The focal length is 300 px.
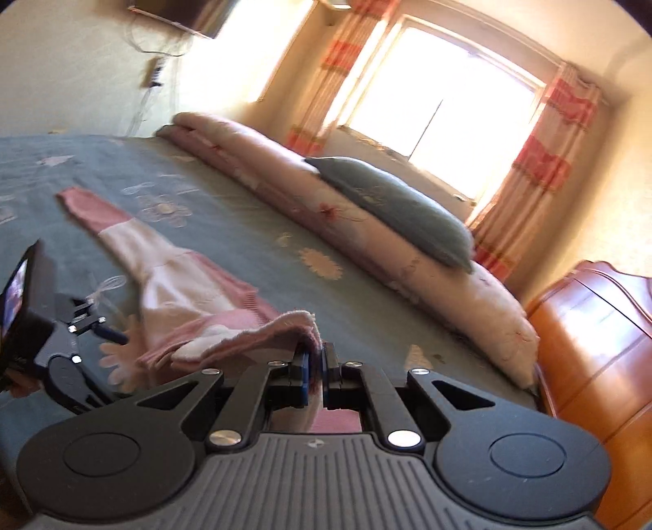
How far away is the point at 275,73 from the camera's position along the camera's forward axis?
223.3 centimetres

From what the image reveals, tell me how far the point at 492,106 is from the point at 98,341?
9.216 feet

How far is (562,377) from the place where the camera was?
0.727 meters

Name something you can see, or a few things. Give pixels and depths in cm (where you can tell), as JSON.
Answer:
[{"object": "bright window", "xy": [448, 106]}, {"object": "pink cuff", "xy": [69, 198], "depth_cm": 51.9}, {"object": "wooden headboard", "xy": [603, 347]}]

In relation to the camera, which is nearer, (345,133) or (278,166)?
(278,166)

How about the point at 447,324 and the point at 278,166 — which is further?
the point at 278,166

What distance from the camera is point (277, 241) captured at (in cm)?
85.8

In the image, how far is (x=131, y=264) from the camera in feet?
1.541

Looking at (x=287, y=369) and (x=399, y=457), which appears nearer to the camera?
(x=399, y=457)

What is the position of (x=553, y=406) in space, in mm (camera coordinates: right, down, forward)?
(751, 398, 671)

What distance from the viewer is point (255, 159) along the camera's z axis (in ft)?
3.605

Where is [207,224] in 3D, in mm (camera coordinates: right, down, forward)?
(-280, -144, 746)

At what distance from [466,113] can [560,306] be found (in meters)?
1.799

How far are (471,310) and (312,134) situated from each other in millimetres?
2160

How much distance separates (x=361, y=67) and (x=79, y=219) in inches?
102.90

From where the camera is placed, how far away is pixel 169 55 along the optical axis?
1361 millimetres

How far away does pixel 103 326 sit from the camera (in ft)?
0.936

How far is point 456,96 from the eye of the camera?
2.026 m
